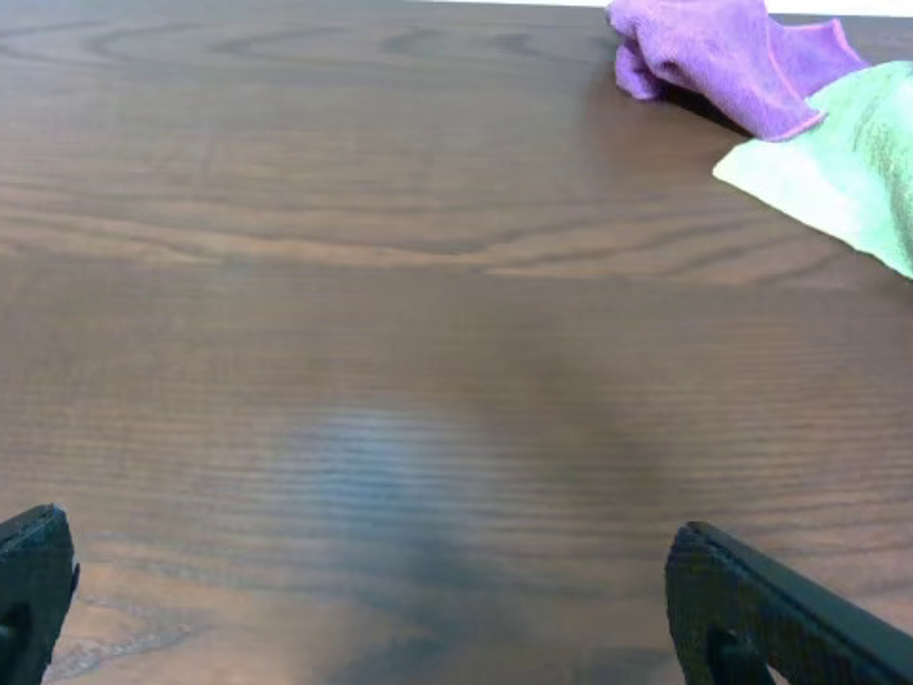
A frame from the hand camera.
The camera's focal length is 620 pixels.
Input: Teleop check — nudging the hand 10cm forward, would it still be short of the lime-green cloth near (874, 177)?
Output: yes
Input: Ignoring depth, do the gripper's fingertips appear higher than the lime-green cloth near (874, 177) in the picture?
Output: no
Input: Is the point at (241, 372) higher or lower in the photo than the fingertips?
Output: higher
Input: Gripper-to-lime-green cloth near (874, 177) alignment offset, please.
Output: 29.6cm right, then 0.9cm up
